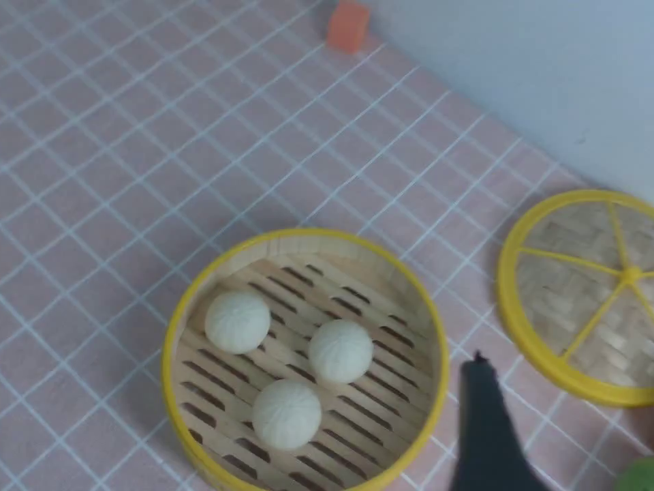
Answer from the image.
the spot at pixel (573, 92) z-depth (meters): 0.603
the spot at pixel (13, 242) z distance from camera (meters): 0.575
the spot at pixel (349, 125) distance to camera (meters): 0.658
